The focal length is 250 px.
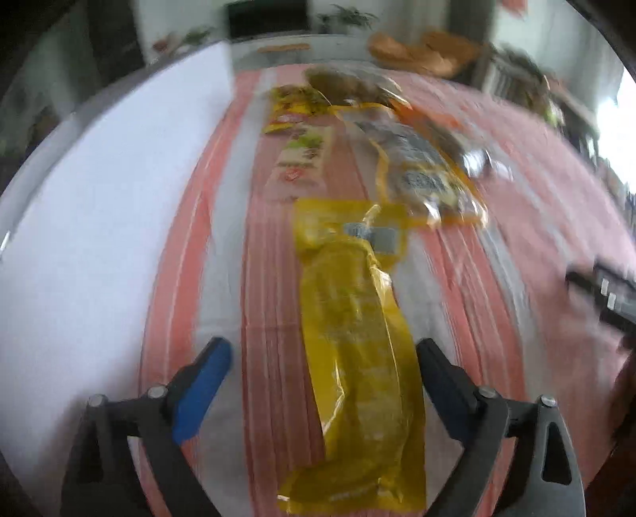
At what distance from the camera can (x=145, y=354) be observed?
4.33 inches

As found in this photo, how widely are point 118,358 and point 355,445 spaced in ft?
0.415

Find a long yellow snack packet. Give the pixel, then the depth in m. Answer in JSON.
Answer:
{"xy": [354, 358], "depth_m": 0.092}

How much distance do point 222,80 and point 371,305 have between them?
0.337 metres

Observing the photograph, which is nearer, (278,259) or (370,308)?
(370,308)

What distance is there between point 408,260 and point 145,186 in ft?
0.581

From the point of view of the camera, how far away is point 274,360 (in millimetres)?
114

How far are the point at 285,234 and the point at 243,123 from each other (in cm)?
17.9

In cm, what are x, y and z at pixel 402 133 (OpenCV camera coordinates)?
(6.7, -11.5, 17.2)

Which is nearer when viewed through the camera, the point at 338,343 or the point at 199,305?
the point at 338,343

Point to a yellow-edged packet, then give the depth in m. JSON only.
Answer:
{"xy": [425, 178], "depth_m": 0.146}

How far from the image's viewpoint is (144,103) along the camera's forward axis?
10.1cm

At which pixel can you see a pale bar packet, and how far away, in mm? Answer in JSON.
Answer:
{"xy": [304, 159], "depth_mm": 166}

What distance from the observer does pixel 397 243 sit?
0.123 meters

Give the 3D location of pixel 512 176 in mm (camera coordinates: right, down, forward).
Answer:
(216, -110, 200)

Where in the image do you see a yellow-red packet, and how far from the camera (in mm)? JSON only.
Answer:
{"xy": [294, 108], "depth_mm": 217}

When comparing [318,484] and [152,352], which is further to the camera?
[152,352]

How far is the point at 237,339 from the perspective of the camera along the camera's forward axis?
11.8 centimetres

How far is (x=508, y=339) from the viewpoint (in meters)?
0.115

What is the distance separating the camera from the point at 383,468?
69 millimetres

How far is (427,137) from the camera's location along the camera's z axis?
7.17 inches

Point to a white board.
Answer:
(99,207)
